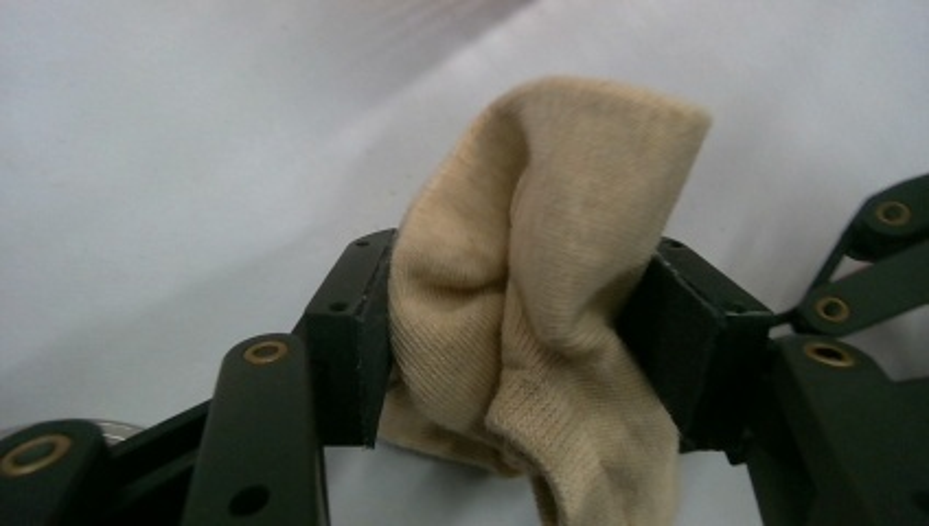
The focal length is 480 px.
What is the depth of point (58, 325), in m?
0.08
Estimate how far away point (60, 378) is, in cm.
8.1
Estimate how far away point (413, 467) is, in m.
0.10
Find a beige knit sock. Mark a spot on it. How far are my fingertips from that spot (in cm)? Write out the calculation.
Where the fingertips would meet: at (506, 271), depth ≈ 11.2 cm
Beige knit sock: at (520, 397), depth ≈ 7.7 cm
Ahead = object depth − fingertip depth = 7.7 − 11.2 = -3.5 cm
Right of the fingertips ≈ -0.1 cm
Down from the fingertips ≈ 2.0 cm
Distance = √(ahead² + right² + down²) = √((-3.5)² + (-0.1)² + 2.0²) = 4.0 cm
